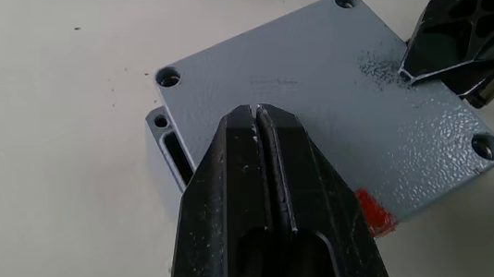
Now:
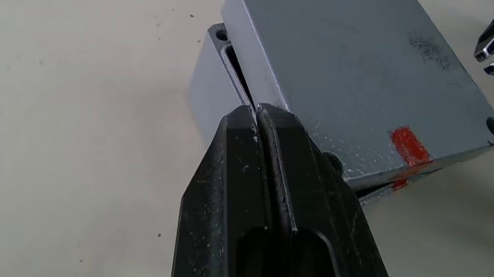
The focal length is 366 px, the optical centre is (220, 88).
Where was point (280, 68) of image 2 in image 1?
hidden
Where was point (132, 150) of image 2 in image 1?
[94, 234]
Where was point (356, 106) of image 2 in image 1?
hidden
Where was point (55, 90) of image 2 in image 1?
[11, 184]
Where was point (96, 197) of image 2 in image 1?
out of view
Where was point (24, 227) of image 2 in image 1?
out of view
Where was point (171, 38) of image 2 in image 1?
[125, 103]
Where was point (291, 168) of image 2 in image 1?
on the gripper
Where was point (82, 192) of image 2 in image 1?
out of view
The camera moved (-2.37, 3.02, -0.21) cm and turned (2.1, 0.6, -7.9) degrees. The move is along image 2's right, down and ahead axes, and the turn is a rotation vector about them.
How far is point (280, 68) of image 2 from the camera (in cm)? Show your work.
Match in image 1: hidden, so can't triangulate
Depth by eye: about 10.2 cm
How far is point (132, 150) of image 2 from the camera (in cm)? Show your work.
Match in image 1: (94, 234)
Lens distortion: small
With the camera's turn undone = (94, 234) rotated by (-2.1, -0.6, 7.9) degrees = (68, 231)
Shift in y = 231 - 150 = 81 px
Pixels from centre = 231 - 88 = 143 px
Depth = (focal length * move down - pixels from centre * move ahead) / shift = (366 * 3.02 - 143 * (-0.21)) / 81 = (1105.32 - (-30.03)) / 81 = 1135.35 / 81 = 14.0 cm
